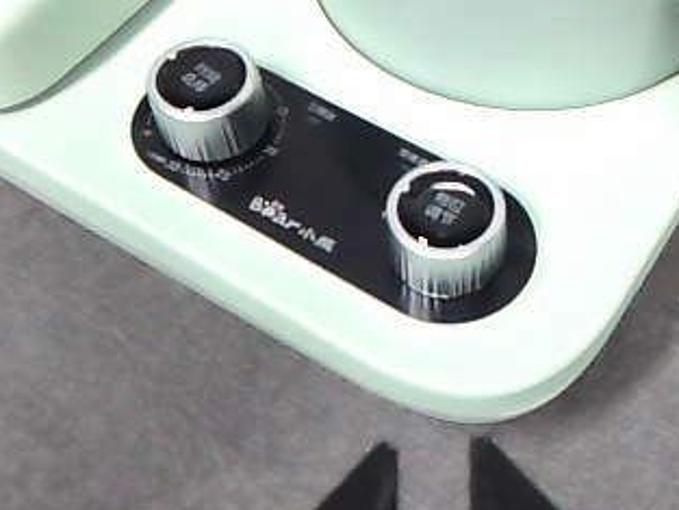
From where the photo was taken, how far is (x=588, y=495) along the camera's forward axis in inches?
11.53

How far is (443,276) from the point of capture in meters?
0.261

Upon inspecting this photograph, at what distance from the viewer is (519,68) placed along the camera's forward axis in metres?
0.289

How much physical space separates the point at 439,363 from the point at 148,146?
0.370 feet

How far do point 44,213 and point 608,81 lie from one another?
0.675 ft

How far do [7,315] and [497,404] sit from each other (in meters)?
0.178

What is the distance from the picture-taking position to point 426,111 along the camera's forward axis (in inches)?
12.10

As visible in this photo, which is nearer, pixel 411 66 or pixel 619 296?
pixel 619 296

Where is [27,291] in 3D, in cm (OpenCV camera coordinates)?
(-10.7, 1.3, 34.9)

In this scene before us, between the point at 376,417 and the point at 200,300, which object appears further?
the point at 200,300

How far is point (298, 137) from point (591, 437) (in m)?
0.131

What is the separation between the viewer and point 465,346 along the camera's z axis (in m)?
0.262

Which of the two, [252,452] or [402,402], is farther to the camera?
[252,452]

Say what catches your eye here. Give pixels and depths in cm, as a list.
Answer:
- control knobs [443, 213]: 26.2 cm

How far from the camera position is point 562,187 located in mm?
287

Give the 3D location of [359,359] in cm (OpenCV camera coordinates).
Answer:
(0.5, 2.8, 26.5)

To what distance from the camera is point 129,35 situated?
0.330 m

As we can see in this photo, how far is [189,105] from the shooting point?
0.944 feet
